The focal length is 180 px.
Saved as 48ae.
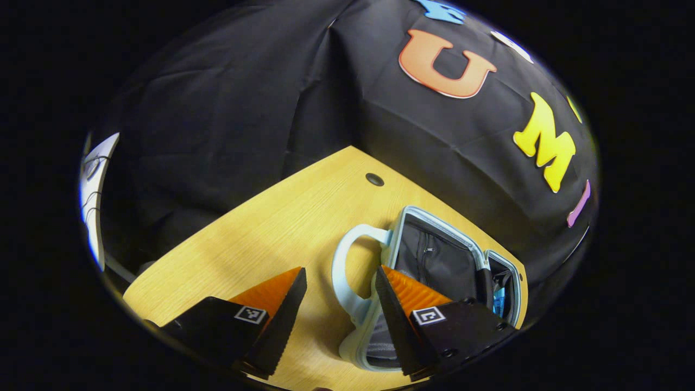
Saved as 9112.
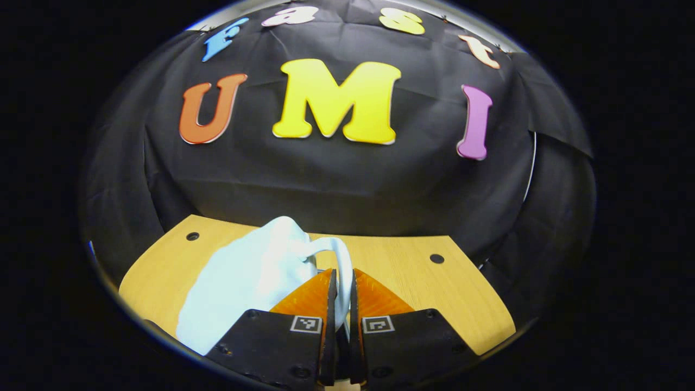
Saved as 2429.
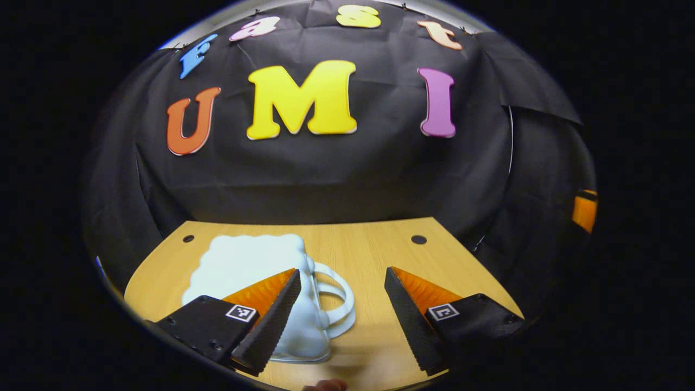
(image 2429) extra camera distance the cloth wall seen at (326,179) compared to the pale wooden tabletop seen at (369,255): 6.9 cm.
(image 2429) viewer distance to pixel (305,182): 50.8 cm.
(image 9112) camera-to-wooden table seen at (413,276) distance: 39.9 cm.
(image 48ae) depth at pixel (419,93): 37.0 cm.
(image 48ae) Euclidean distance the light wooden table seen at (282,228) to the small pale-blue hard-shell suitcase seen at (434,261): 23.0 cm.
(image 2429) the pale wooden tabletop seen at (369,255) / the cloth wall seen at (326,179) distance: 27.9 cm.
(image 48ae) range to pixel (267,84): 35.2 cm.
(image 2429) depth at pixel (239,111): 40.5 cm.
